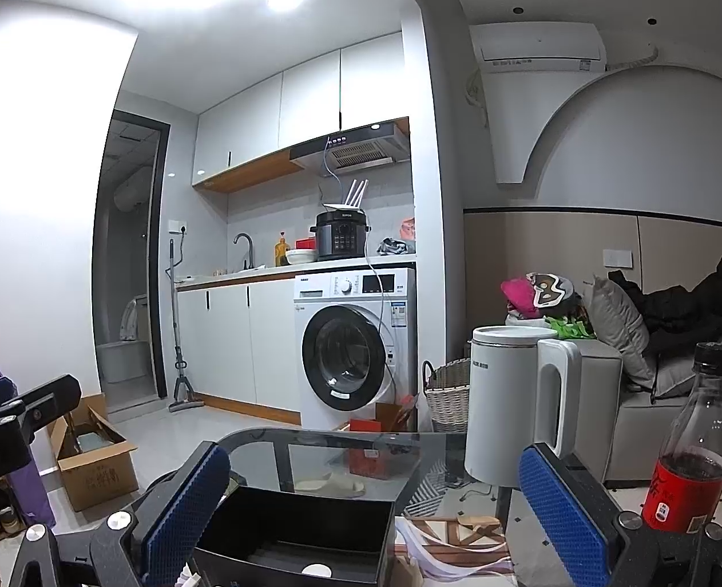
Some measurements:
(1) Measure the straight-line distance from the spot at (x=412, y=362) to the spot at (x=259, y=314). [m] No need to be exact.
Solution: 0.97 m.
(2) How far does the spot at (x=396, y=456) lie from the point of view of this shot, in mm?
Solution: 575 mm.
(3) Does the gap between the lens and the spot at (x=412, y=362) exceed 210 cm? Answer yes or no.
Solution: No.
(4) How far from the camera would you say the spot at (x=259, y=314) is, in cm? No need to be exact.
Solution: 199 cm.
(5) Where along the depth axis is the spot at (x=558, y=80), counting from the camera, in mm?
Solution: 1625 mm.
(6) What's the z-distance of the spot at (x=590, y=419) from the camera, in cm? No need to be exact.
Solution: 99 cm.
